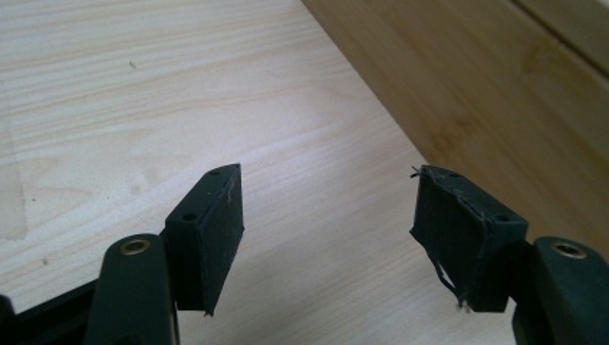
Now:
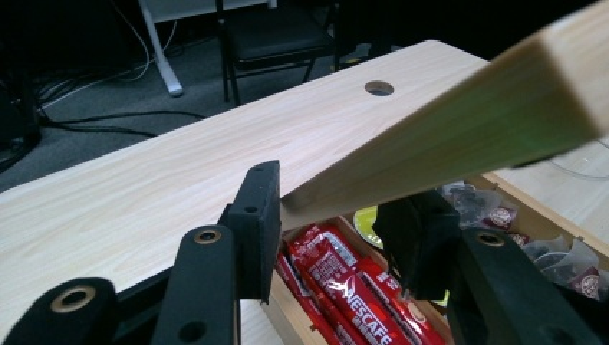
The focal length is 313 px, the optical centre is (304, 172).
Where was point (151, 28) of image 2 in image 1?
out of view
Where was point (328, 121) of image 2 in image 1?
out of view
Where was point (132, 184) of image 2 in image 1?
out of view
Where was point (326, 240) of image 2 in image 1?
out of view
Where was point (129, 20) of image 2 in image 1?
out of view
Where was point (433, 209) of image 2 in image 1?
on the gripper
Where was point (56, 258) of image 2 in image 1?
out of view
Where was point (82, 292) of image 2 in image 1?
on the gripper
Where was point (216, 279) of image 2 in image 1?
on the gripper
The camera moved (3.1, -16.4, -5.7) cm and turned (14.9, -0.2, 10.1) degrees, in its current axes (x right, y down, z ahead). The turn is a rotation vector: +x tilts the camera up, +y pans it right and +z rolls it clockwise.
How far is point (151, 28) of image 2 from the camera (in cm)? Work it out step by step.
Match in image 1: out of view, so can't triangulate
Depth by eye ≈ 165.2 cm
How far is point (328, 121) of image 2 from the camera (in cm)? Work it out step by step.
Match in image 1: out of view, so can't triangulate
Depth by eye ≈ 46.6 cm
